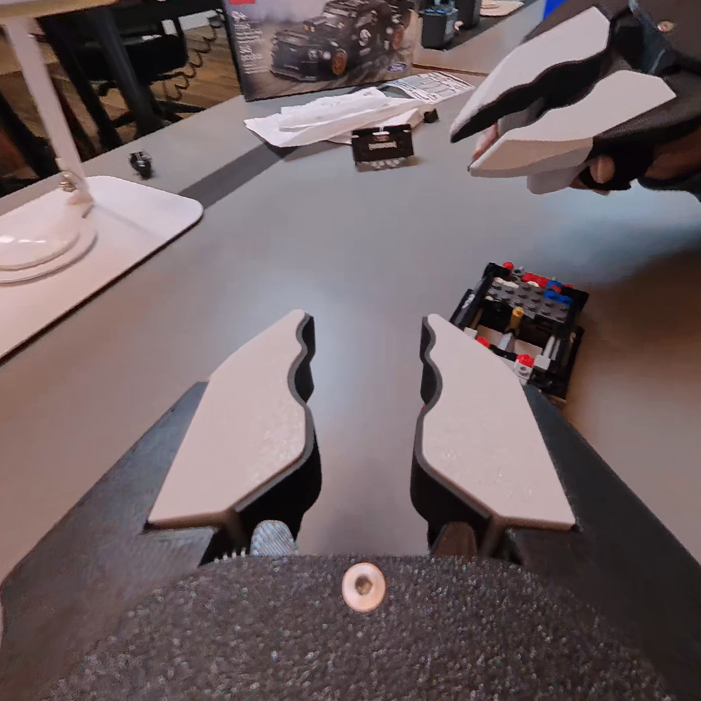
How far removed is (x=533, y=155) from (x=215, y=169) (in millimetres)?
338

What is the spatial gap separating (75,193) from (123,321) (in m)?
0.183

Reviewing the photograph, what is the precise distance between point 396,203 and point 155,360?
0.788 feet

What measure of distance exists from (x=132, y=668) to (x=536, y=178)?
238 mm

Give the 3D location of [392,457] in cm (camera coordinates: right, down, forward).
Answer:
(2.2, 5.3, 18.0)

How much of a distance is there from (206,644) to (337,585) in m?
0.017

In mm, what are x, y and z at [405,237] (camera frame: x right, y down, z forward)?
(48, -96, 293)

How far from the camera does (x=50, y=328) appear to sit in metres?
0.252

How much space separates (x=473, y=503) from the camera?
6.4 centimetres

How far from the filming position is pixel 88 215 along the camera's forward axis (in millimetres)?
332

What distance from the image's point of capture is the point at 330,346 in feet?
0.744

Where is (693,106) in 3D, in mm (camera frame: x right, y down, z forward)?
(155, -111, 148)

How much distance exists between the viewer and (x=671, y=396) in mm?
188

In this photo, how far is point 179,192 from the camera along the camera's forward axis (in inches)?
14.15

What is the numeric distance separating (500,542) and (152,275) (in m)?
0.297

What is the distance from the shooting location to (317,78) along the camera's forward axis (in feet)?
1.686

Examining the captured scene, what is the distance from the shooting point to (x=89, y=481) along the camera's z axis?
0.184 m

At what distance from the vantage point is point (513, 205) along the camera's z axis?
31.5cm
